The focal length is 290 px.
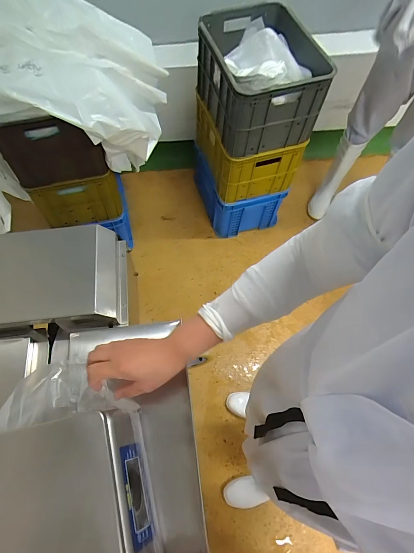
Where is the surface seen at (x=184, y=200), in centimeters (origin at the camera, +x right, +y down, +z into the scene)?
(-14.7, -42.3, 182.8)

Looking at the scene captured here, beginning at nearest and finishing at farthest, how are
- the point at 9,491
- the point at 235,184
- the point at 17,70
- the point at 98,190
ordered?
the point at 9,491
the point at 17,70
the point at 98,190
the point at 235,184

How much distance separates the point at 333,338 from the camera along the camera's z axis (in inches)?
11.81

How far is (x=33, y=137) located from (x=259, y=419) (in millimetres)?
1116

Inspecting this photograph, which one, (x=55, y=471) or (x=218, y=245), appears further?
(x=218, y=245)

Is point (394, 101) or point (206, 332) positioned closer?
point (206, 332)

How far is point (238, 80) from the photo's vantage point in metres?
1.055

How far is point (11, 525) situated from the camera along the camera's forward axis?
27.7 cm

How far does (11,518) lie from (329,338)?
0.419 meters

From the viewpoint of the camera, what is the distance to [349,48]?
1.679m

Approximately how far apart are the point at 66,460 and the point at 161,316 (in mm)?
1094

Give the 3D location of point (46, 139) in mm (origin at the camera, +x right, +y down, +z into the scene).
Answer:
(-553, -450, 1030)

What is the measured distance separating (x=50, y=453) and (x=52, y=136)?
102.7 cm

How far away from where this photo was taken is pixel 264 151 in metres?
1.285

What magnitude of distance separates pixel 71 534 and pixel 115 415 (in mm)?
145

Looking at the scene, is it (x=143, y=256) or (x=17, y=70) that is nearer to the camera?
(x=17, y=70)

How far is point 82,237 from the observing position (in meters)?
0.605

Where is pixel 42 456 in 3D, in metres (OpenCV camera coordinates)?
(-0.207, 0.227, 0.314)

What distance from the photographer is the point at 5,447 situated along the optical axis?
1.002 feet

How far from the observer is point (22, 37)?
943 mm

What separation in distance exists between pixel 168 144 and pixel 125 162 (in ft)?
1.907

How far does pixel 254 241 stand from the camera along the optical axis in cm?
170.2

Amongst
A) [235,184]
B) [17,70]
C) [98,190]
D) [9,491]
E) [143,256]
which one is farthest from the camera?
[143,256]
